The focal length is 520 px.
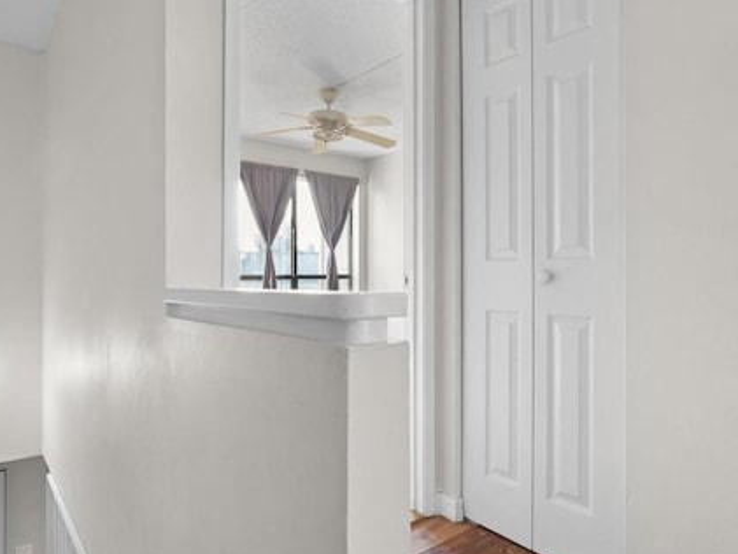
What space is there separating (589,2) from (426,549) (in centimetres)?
197

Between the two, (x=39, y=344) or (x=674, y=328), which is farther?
(x=39, y=344)

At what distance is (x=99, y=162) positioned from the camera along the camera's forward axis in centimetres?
177

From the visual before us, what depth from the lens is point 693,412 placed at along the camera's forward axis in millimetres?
1476

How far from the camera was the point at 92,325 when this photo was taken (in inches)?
73.7

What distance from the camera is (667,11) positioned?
1.54 m

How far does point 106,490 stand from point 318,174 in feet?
15.8

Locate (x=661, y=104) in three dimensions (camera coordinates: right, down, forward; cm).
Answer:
(85, -51, 155)

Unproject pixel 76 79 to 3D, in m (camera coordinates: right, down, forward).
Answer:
(-1.24, -0.84, 2.13)

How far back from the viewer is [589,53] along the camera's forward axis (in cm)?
174

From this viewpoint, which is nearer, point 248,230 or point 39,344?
point 39,344

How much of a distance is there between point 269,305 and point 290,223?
5329mm

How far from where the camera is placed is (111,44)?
1.63 metres

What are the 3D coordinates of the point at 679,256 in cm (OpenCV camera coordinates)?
(87, -6, 151)

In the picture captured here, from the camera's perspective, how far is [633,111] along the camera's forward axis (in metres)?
1.62

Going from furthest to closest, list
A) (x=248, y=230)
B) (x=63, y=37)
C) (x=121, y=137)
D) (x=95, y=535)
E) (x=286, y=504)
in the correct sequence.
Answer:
(x=248, y=230) > (x=63, y=37) > (x=95, y=535) > (x=121, y=137) > (x=286, y=504)

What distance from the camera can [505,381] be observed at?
1979mm

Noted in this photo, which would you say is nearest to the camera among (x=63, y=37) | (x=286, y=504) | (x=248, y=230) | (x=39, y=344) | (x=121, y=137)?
(x=286, y=504)

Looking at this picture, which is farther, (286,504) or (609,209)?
(609,209)

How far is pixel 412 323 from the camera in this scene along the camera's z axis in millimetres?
2177

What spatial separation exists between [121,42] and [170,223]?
28.4 inches

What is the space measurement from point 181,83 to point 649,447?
1637 mm

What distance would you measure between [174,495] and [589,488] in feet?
4.29
